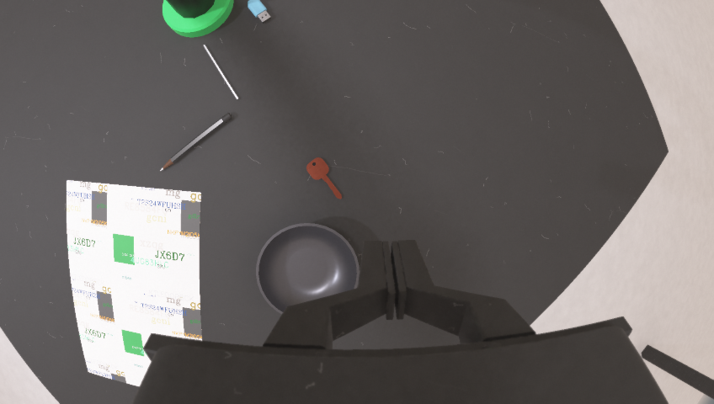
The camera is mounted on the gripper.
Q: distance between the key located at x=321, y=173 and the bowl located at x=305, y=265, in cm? 10.9cm
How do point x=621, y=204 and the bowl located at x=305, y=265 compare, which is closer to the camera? the bowl located at x=305, y=265
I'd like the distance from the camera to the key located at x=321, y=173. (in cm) 37.8cm
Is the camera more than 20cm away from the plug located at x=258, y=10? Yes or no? yes
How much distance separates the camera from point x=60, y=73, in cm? 31.1cm
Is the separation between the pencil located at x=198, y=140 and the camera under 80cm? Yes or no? yes
